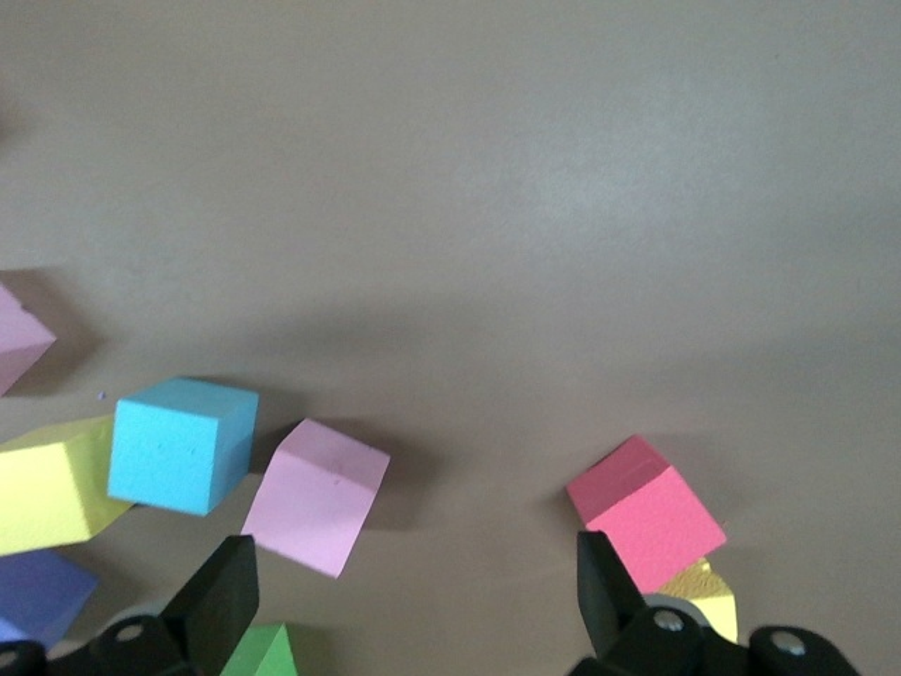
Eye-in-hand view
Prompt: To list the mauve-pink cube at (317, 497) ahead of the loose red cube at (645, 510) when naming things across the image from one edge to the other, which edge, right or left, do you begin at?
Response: left

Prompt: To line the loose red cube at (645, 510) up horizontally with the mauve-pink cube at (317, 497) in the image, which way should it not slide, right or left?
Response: right

